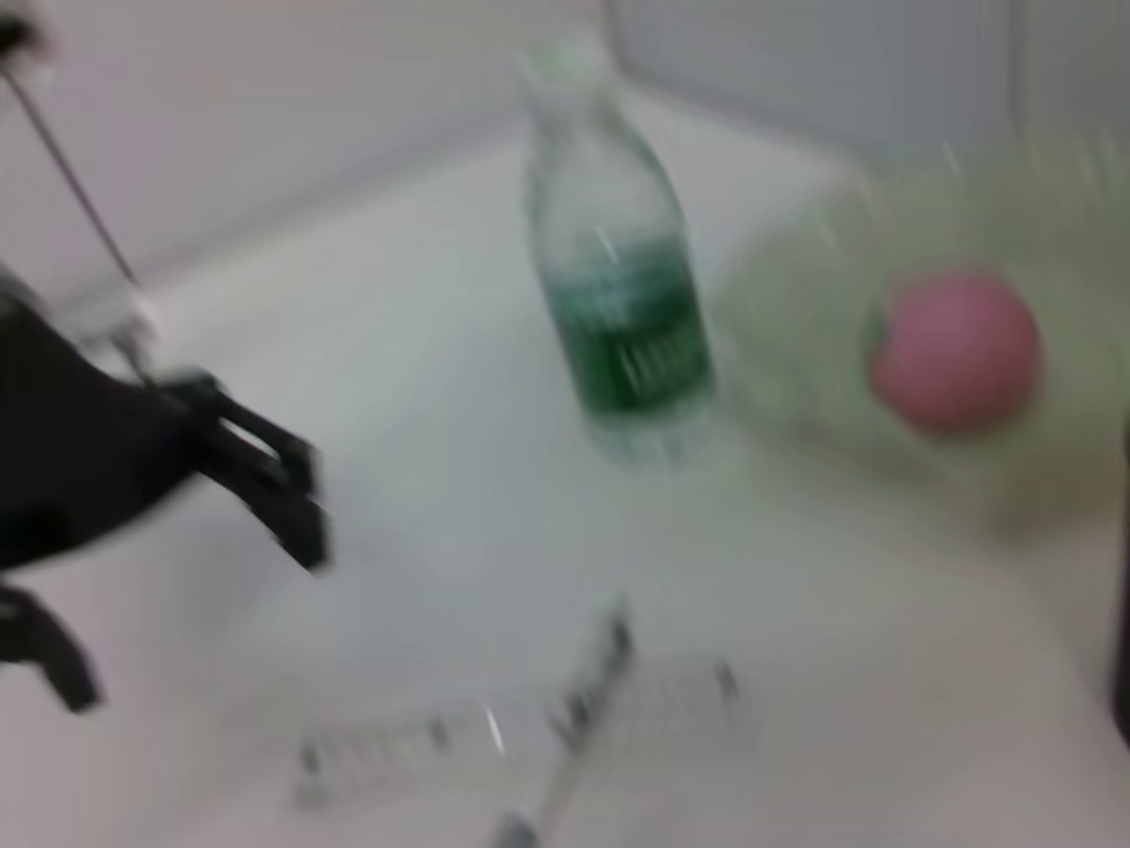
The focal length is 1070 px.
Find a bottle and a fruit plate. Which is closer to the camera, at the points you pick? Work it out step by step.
Bottle: at (610, 251), depth: about 39.3 cm
Fruit plate: at (1037, 212), depth: about 47.8 cm
Compare the depths: 39.3 < 47.8
Answer: bottle
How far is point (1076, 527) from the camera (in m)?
0.373
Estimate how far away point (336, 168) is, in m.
0.788
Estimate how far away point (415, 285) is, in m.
0.656
